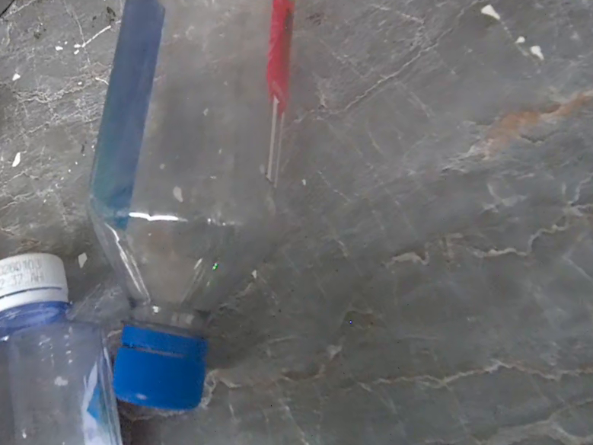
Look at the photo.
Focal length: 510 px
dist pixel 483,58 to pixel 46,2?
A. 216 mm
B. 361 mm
A
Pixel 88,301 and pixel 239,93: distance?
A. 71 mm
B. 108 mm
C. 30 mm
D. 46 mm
B
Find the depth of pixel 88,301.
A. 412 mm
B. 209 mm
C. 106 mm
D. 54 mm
B
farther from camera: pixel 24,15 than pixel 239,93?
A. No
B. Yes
B
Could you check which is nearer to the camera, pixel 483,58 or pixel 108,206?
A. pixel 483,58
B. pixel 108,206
B
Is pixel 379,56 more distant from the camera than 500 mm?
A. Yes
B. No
B
